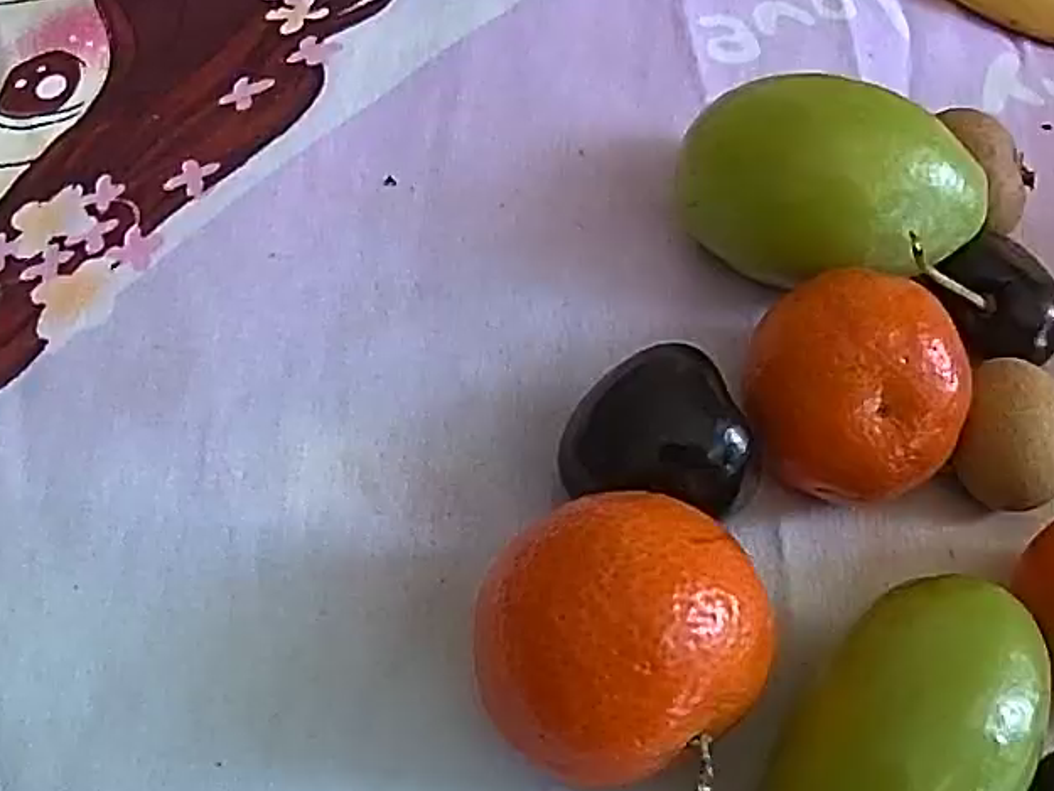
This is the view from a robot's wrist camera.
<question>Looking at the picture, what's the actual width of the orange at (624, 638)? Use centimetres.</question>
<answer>3.9</answer>
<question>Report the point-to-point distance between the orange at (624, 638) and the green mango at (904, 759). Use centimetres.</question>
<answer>4.1</answer>
